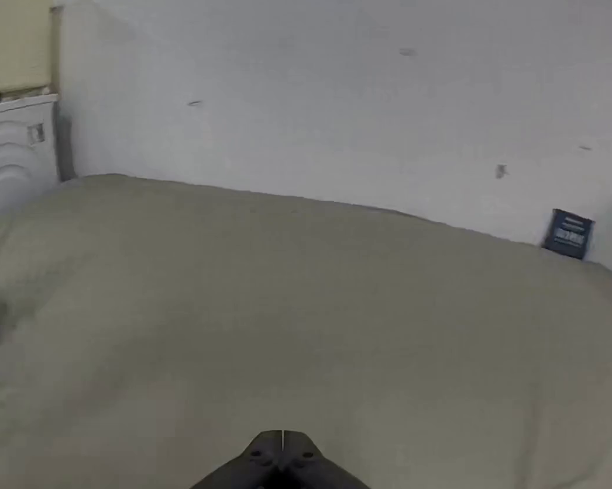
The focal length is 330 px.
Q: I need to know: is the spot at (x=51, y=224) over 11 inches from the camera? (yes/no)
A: Yes.
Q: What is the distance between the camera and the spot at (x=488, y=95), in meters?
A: Around 0.815 meters.
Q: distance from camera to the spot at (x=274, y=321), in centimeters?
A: About 41.1 centimeters.
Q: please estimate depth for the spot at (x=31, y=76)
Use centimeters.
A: Around 89.3 centimeters.
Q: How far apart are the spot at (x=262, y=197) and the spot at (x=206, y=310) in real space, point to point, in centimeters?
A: My estimate is 58.0 centimeters.
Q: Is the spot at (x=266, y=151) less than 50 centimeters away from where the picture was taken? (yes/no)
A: No.
